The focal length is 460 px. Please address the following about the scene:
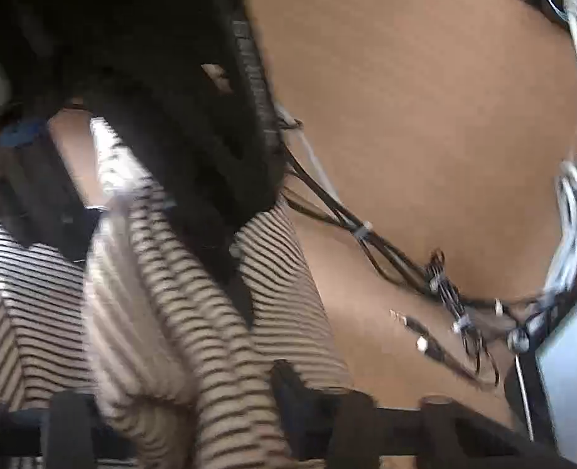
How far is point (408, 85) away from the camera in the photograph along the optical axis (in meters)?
0.42

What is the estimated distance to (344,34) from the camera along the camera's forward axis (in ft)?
1.36

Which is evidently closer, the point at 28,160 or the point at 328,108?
the point at 28,160

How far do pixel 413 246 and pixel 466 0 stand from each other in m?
0.24

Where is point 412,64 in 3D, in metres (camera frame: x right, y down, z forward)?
(0.117, -0.154, 0.411)

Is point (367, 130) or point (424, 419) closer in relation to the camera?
point (424, 419)

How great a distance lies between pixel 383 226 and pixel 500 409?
0.20 m

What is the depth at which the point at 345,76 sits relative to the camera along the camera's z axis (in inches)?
16.79

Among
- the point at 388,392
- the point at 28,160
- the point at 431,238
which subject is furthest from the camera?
the point at 431,238

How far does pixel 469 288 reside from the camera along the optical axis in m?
0.46

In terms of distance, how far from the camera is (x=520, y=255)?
0.44 metres

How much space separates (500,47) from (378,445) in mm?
415

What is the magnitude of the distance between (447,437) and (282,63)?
1.338 ft

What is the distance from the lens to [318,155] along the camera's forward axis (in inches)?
17.76

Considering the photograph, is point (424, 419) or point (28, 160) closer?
point (424, 419)

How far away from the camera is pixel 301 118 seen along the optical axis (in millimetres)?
445

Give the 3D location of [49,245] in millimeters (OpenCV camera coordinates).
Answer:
(-87, 3, 161)

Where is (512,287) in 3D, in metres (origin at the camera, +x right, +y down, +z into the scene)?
(0.229, 0.049, 0.448)

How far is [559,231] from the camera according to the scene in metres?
0.42

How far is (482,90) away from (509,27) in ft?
0.22

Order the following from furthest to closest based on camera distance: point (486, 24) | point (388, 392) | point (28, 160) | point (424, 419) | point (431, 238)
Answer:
point (431, 238), point (486, 24), point (388, 392), point (28, 160), point (424, 419)

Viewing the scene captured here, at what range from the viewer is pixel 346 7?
40.7 cm

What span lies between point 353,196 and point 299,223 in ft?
0.21
